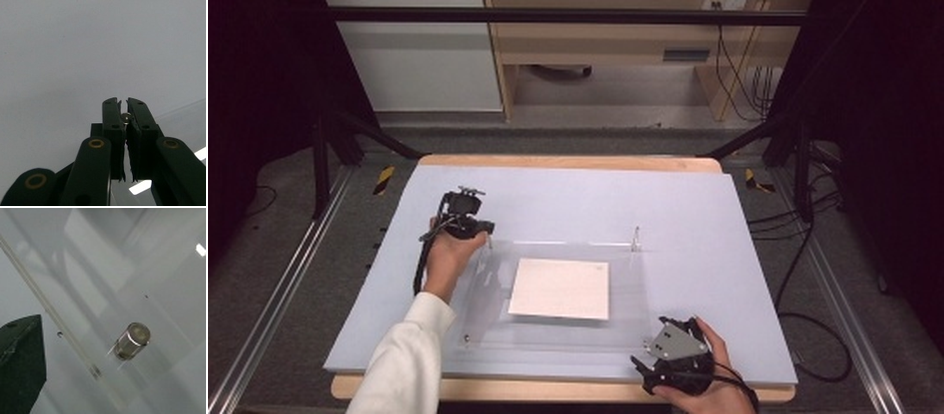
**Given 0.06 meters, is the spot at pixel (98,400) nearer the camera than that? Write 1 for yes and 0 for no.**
0

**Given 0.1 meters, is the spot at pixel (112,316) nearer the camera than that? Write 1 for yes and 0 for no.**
0

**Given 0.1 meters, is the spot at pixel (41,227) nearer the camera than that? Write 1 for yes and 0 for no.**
0

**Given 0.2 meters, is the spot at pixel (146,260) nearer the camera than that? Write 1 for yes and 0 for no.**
1

